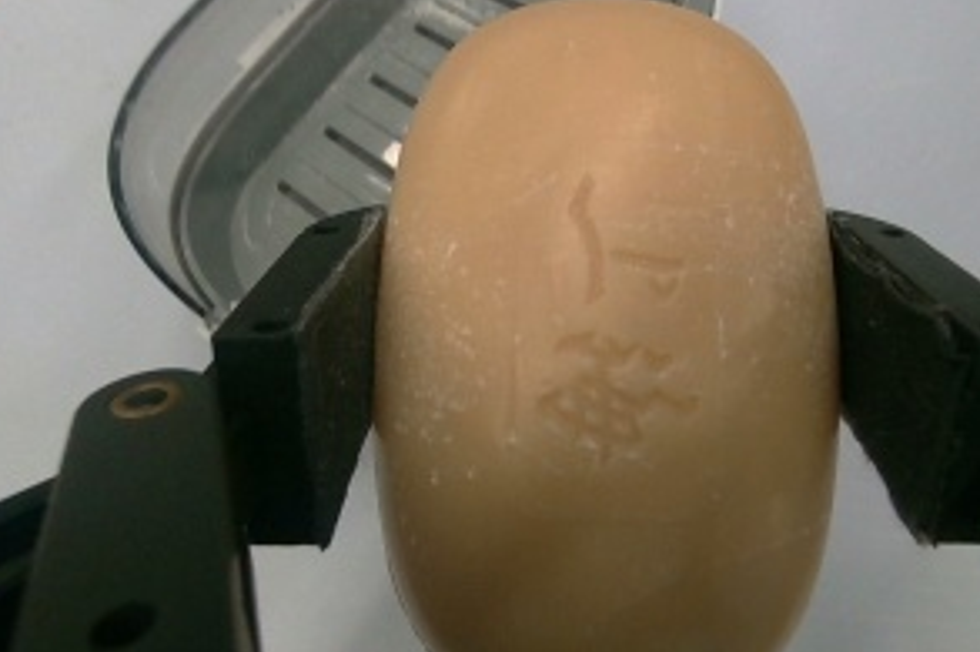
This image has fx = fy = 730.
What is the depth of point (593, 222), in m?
0.082
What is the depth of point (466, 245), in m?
0.085
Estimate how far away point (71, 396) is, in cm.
18.3
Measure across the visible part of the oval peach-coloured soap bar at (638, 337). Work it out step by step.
True size: about 5.7 cm
Edge pixels: (379, 337), (834, 337)
Apparent size = 834 - 379 = 455 px
